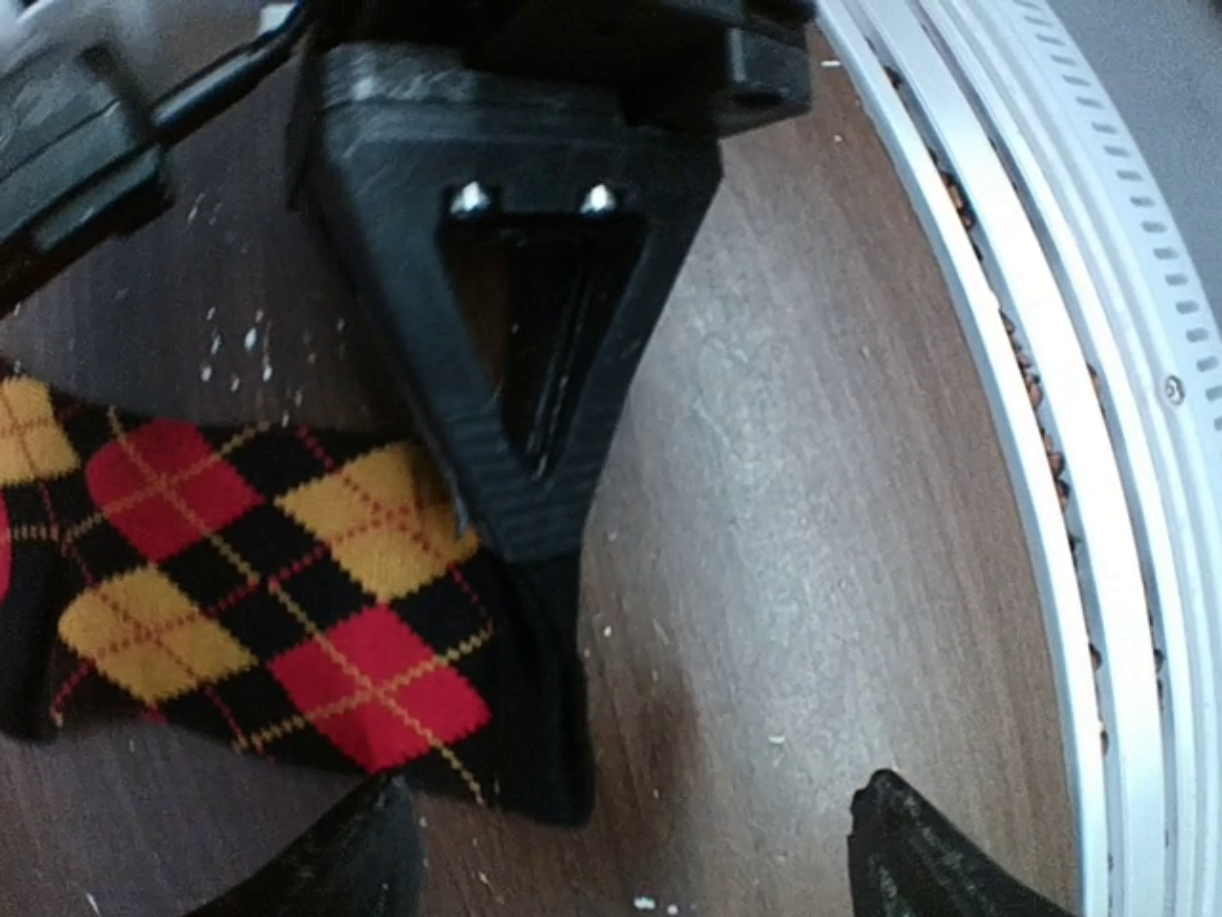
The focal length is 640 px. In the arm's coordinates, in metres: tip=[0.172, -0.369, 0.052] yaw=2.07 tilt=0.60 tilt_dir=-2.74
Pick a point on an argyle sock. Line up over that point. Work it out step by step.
Argyle sock: pixel (270, 591)
Where the gripper would land: (621, 747)
Error right in the image ≈ -0.080 m
Error up in the image ≈ 0.033 m
Image right, in the arm's axes = (cos(yaw), sin(yaw)) = (cos(2.07), sin(2.07)) = (-0.479, 0.878)
Image up, in the arm's axes = (-sin(yaw), cos(yaw)) = (-0.878, -0.479)
Move = error right × image right + error up × image up = -0.080 × (-0.479, 0.878) + 0.033 × (-0.878, -0.479) = (0.009, -0.086) m
Target = tip + move = (0.172, -0.369) + (0.009, -0.086) = (0.181, -0.455) m
Distance to move = √(0.009² + (-0.086)²) = 0.086 m
Lined up already (within 0.02 m)? 0.086 ≥ 0.02, so no
